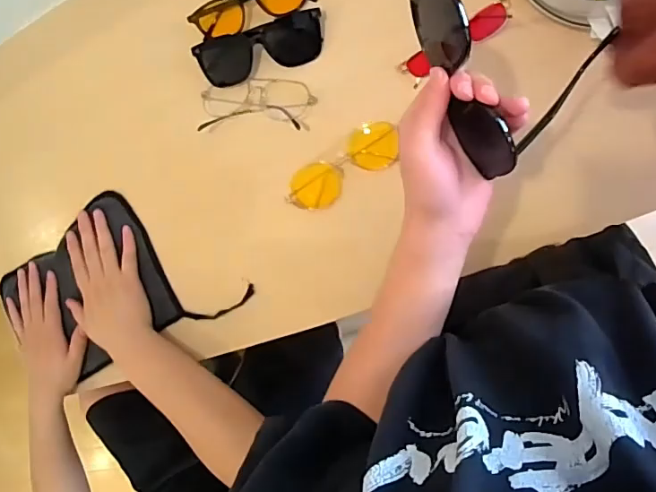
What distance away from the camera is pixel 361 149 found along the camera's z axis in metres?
0.568

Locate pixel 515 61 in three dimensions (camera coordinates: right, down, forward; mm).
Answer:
(189, -190, 519)

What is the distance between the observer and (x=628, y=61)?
13.44 inches

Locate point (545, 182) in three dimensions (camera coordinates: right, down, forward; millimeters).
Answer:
(225, -65, 541)

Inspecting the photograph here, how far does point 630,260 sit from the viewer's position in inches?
18.17

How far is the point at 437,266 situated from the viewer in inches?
14.71

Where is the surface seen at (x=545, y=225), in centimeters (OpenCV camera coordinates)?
(22.6, -2.0, 54.5)

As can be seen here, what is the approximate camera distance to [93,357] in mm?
658

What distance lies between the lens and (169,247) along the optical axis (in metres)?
0.632

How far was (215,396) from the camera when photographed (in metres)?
0.605

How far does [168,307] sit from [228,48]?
0.305 metres

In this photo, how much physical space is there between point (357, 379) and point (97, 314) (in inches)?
14.92

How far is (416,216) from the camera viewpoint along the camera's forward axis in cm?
36.2

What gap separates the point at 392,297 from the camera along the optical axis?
38.2 cm
